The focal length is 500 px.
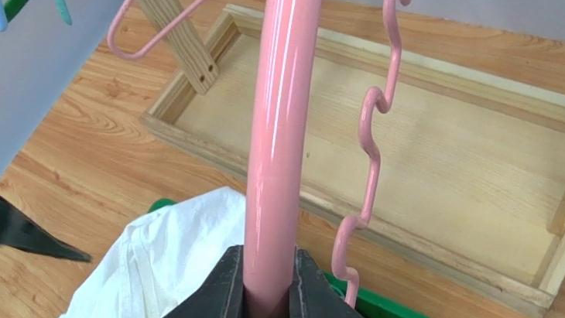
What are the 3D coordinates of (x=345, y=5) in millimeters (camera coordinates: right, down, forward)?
(97, -238, 801)

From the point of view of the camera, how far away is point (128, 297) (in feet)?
1.396

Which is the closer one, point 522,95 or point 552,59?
point 522,95

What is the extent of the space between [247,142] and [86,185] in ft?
0.873

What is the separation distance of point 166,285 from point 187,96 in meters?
0.411

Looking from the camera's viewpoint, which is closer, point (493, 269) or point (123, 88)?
point (493, 269)

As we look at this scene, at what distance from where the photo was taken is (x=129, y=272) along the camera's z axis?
1.423ft

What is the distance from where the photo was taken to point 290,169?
0.348ft

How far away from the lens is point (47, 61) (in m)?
0.901

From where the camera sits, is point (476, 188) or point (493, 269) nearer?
point (493, 269)

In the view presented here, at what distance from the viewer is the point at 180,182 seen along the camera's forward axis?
71.5cm

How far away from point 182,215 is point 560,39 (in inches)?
21.19

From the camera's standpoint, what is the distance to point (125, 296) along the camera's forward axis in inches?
16.91

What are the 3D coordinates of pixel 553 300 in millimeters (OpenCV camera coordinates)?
(253, 133, 463)

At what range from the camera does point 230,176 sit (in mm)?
697

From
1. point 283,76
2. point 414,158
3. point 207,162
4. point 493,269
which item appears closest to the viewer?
point 283,76

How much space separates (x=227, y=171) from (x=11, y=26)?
469 mm

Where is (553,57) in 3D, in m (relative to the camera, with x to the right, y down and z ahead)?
(0.344, -0.128, 0.656)

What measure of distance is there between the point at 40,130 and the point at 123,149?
18.8cm

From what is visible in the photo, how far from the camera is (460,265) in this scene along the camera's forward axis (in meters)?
0.502

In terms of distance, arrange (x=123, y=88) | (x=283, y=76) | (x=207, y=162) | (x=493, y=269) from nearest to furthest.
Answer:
(x=283, y=76) → (x=493, y=269) → (x=207, y=162) → (x=123, y=88)

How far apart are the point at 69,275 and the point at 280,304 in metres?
0.665

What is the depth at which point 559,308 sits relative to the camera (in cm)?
50.6
